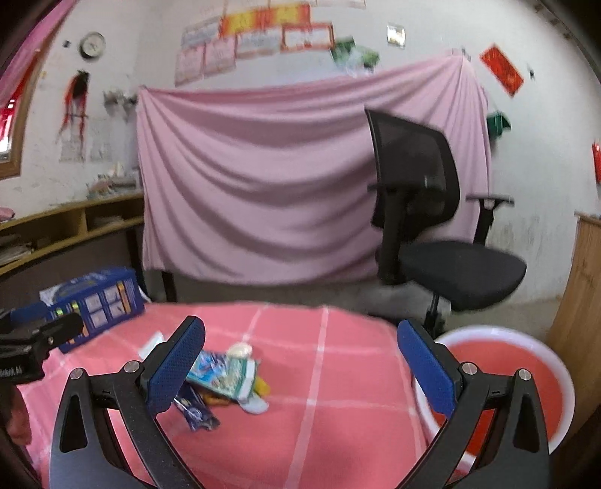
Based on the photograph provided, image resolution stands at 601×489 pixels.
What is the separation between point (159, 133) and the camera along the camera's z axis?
3.144 ft

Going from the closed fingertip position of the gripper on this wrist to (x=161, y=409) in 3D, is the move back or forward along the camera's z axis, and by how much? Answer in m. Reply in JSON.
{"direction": "back", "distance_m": 0.073}

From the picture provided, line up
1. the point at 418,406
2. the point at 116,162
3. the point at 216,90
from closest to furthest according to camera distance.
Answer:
the point at 418,406 < the point at 216,90 < the point at 116,162

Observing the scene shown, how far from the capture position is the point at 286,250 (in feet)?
3.48

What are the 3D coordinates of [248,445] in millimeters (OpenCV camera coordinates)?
(-40, 157, 134)

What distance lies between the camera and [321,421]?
163mm

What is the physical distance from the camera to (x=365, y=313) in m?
1.18

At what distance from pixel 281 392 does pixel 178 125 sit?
1260mm

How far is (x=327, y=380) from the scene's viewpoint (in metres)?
0.22

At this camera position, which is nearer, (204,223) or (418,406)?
(418,406)

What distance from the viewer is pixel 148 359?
0.219 feet

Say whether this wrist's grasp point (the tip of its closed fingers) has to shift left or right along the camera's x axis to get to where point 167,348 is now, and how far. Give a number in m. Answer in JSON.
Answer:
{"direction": "left", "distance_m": 0.053}

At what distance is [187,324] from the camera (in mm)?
94

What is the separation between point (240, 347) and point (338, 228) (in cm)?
82.4

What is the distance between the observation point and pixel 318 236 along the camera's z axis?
1.04m

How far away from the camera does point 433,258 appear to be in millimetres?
560

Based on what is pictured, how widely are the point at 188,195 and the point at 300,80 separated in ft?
2.64

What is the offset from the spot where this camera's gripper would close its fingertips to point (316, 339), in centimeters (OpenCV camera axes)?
(2.4, 8.5, 17.1)

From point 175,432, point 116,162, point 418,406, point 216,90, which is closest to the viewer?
point 175,432

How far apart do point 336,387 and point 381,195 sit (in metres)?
0.60

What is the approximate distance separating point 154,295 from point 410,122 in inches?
69.45

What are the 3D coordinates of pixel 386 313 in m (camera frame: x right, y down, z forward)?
(0.480, 0.340, 1.164)

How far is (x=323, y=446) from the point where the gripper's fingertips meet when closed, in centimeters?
12.2

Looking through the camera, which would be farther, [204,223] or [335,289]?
[335,289]

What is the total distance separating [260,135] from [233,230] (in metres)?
0.47

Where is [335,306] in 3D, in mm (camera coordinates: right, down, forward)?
(202, 294, 1204)

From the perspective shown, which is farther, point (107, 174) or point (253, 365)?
point (107, 174)
